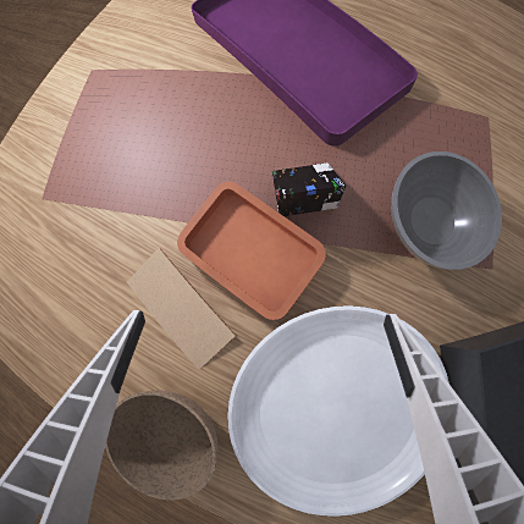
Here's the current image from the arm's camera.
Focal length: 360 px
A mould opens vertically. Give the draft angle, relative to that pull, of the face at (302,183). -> 38°
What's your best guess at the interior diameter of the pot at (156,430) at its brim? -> 10.6 centimetres
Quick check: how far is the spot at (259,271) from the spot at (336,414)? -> 16.8 centimetres
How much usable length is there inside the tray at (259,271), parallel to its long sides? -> 11.7 centimetres
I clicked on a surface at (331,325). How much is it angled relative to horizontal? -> 32°
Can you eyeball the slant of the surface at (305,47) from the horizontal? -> 0°
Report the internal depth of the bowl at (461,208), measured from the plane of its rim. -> 4.9 centimetres
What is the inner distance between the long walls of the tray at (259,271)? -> 7.5 centimetres
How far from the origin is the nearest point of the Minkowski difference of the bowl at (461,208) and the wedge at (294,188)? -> 4.8 centimetres
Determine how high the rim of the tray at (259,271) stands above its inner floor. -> 1.9 centimetres
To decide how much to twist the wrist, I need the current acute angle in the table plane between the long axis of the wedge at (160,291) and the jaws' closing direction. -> 46°
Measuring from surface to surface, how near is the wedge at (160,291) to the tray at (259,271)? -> 1.7 centimetres
